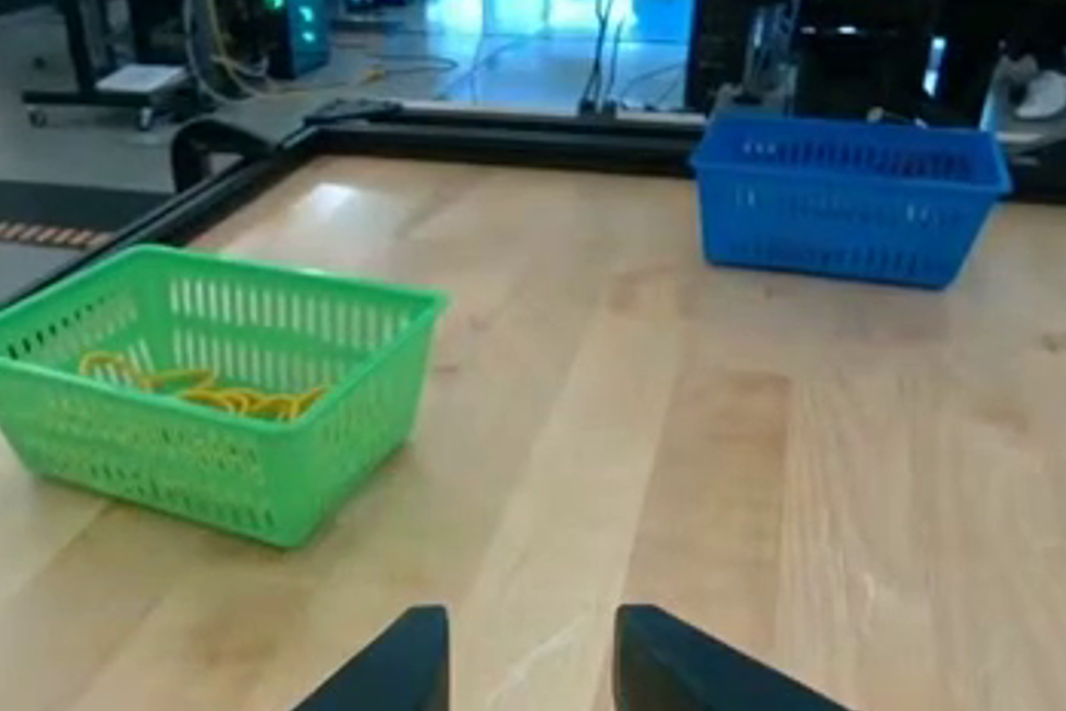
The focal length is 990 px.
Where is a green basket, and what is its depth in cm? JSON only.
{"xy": [294, 331], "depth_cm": 40.5}
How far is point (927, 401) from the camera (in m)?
0.41
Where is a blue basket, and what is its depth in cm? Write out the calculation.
Location: (850, 199)
Edges: (701, 187), (987, 212)
Size in the image = √((987 - 701)² + (212 - 187)²) = 287 px
True size ≈ 13.7 cm
Distance = focal length · true size / size in the image = 990 · 13.7 / 287 = 47.3 cm
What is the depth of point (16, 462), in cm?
39.0
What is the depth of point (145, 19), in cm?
482.2
